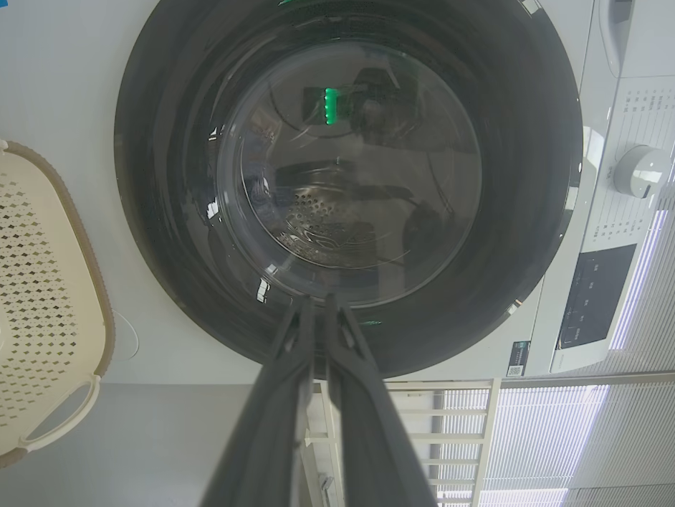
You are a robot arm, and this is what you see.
width check, the dial vs 0.028 m: is it wider -> Yes.
I want to know how far the dial is from the camera. In m, please. Reply in plain English. -> 0.401 m, roughly.
